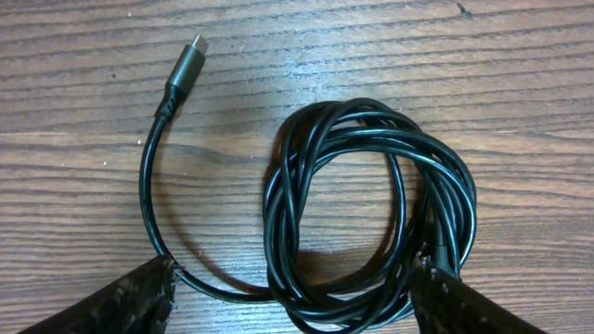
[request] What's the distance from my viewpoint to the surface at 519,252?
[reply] 19.0 centimetres, roughly.
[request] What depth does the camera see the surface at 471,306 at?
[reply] That's 6.6 centimetres.
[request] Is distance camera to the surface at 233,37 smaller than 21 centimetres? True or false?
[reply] True.
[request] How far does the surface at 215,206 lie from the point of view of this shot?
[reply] 15.8 centimetres or so.
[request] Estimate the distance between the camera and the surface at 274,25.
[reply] Looks like 14.7 centimetres.
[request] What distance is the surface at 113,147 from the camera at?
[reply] Around 14.6 centimetres.
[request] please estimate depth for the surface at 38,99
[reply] About 13.8 centimetres from the camera.
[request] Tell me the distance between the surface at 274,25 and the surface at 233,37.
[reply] Around 2.1 centimetres.
